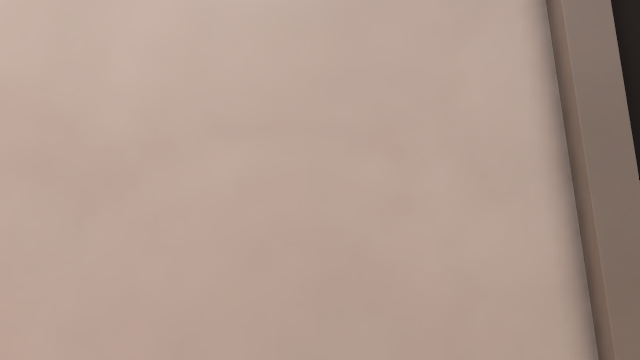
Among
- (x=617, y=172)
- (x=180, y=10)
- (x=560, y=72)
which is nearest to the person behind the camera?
(x=617, y=172)

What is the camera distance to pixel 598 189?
0.597 metres

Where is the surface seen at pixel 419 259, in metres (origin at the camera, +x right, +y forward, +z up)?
(0.130, 0.645, -0.104)

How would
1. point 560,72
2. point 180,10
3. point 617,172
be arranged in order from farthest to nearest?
1. point 180,10
2. point 560,72
3. point 617,172

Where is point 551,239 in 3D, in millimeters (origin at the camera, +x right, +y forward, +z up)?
(299, 638, -77)

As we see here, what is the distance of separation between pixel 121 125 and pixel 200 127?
0.111 meters

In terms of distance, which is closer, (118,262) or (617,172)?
(617,172)

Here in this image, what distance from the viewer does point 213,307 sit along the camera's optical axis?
0.656 metres

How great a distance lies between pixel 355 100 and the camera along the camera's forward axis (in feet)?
2.187

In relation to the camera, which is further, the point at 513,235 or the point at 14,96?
the point at 14,96

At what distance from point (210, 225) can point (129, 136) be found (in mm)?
168

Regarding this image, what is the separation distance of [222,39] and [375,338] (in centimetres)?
45.2

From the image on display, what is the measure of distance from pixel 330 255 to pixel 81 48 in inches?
17.81

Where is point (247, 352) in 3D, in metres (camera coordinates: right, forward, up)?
(-0.095, 0.649, -0.226)

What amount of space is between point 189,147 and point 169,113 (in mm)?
56

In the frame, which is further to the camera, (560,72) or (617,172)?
(560,72)

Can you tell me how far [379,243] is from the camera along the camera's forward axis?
0.650 m

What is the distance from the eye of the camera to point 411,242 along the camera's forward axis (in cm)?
64.8

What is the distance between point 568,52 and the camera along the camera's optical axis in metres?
0.615

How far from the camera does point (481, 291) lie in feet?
2.092

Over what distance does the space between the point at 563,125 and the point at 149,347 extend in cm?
62.0

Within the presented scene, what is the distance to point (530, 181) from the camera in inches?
25.39

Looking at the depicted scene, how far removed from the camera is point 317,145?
26.17 inches
